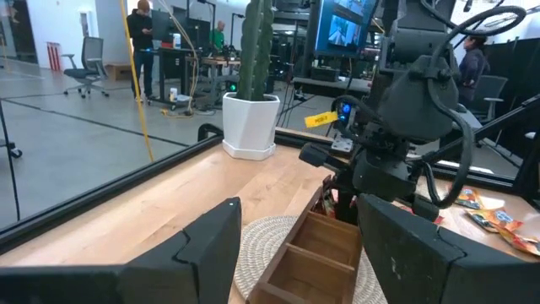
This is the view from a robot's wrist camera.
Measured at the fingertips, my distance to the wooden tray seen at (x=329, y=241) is 230 mm.
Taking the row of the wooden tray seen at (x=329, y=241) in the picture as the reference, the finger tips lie above it.
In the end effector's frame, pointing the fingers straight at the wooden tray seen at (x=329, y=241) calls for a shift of 56 mm to the right and 148 mm down.
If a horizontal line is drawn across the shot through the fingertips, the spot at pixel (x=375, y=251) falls below it.
